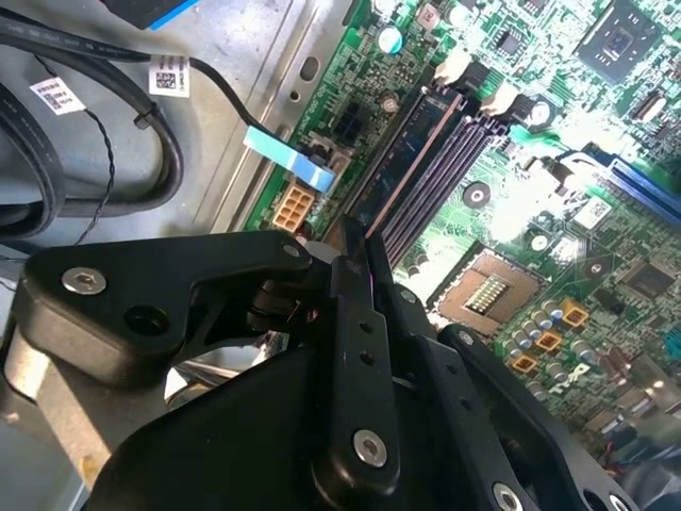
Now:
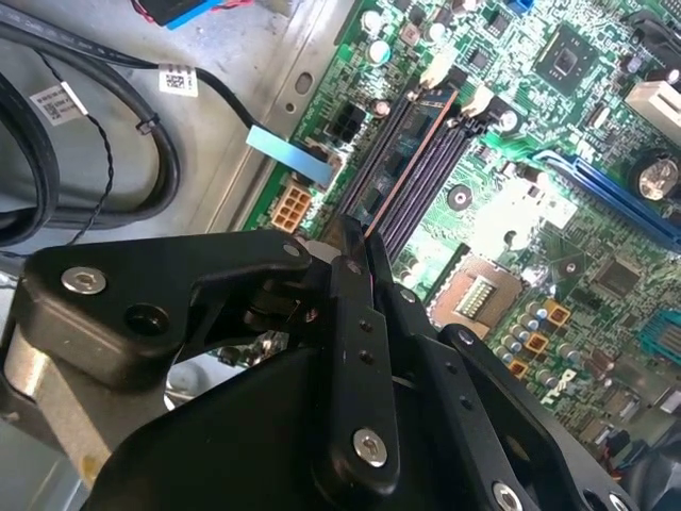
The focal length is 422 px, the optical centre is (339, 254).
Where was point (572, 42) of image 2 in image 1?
[630, 18]
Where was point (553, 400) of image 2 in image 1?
[562, 390]
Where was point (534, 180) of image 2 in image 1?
[562, 180]
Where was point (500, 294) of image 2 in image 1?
[514, 292]
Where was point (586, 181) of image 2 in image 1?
[623, 183]
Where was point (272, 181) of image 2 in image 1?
[275, 177]
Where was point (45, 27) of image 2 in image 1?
[27, 28]
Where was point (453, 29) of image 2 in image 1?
[481, 7]
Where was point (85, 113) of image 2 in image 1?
[83, 108]
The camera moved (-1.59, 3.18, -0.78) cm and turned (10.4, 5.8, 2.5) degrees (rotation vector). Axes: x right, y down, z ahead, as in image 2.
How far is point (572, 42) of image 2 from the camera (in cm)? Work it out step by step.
Match in image 1: (630, 18)
Lens distortion: small
Without the rotation = (630, 18) rotated by (-10.4, -5.8, -2.5) degrees = (544, 111)
Disparity in y = 111 − 42 = 69 px
Pixels from centre = 111 − 254 = -143 px
Depth = (focal length × move down − pixels from centre × move ahead) ÷ disparity = (422 × 3.18 − (-143) × (-0.78)) ÷ 69 = (1341.96 − 111.54) ÷ 69 = 1230.42 ÷ 69 = 17.8 cm
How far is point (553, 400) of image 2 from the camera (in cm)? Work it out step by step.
Match in image 1: (562, 390)
Lens distortion: small
Without the rotation = (562, 390) rotated by (-10.4, -5.8, -2.5) degrees = (532, 462)
Disparity in y = 462 − 400 = 62 px
Pixels from centre = 462 − 254 = 208 px
Depth = (focal length × move down − pixels from centre × move ahead) ÷ disparity = (422 × 3.18 − 208 × (-0.78)) ÷ 62 = (1341.96 − (-162.24)) ÷ 62 = 1504.2 ÷ 62 = 24.3 cm
